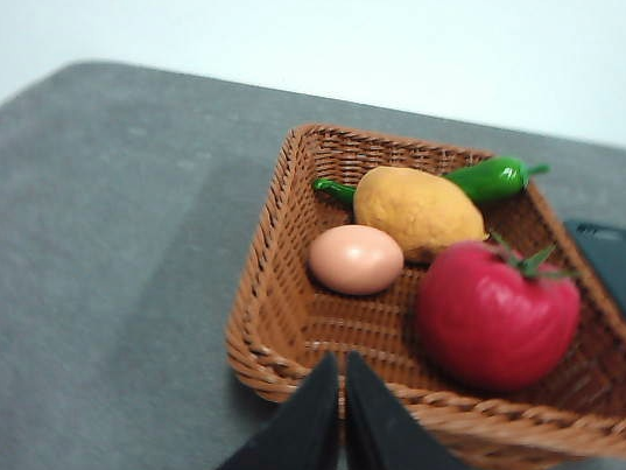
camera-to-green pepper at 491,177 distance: 39 centimetres.
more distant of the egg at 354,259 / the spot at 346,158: The spot at 346,158.
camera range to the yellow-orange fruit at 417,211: 34 centimetres.
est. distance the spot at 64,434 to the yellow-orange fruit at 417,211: 23 centimetres.
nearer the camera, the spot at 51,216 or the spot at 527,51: The spot at 51,216.
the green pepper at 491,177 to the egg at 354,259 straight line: 15 centimetres.
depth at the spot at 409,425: 9 centimetres.
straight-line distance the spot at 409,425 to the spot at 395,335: 23 centimetres.
